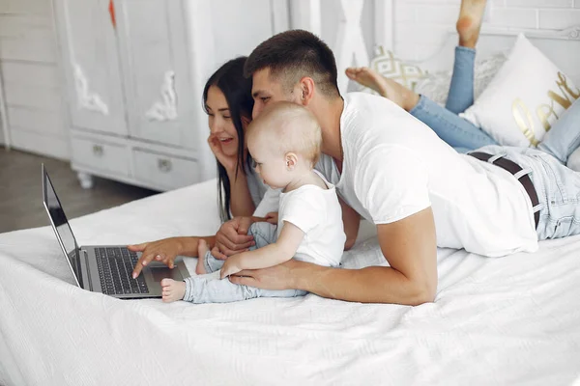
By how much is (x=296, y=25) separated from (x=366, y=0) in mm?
349

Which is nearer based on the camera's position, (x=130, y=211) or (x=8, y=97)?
(x=130, y=211)

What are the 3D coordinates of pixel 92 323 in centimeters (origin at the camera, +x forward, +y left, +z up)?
(147, 40, -27)

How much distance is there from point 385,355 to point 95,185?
3.27 meters

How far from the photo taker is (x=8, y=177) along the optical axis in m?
4.60

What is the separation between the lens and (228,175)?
2.19 m

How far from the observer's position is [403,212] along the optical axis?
1.45 metres

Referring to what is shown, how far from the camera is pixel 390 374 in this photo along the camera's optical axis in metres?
1.23

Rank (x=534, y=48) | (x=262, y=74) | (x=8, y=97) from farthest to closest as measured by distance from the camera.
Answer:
(x=8, y=97) → (x=534, y=48) → (x=262, y=74)

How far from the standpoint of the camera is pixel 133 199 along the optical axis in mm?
3945

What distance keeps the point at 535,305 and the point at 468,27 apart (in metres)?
1.32

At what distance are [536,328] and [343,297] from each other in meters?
0.40

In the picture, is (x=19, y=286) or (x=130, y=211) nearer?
(x=19, y=286)

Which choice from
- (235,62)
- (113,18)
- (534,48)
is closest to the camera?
(235,62)

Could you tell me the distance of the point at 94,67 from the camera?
384 cm

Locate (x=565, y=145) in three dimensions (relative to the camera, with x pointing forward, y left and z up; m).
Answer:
(2.28, -0.86, 0.15)

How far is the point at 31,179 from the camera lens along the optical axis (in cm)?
452

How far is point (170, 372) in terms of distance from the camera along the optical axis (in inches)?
52.7

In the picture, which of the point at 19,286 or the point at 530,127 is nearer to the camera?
the point at 19,286

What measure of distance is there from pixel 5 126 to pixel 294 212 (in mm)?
4481

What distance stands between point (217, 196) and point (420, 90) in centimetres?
92

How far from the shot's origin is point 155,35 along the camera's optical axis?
3434 mm

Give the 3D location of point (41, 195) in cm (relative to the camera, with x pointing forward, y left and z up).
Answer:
(419, 144, -1)
